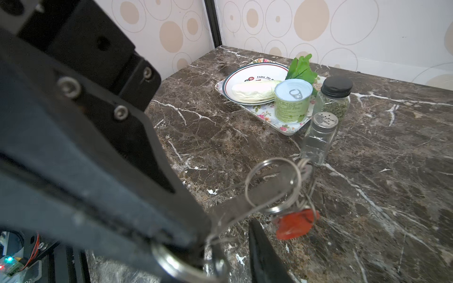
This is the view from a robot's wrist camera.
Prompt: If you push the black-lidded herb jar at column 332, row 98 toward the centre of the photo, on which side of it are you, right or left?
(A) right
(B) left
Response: (A) right

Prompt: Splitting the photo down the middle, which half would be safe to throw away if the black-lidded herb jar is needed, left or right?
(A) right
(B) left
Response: (B) left

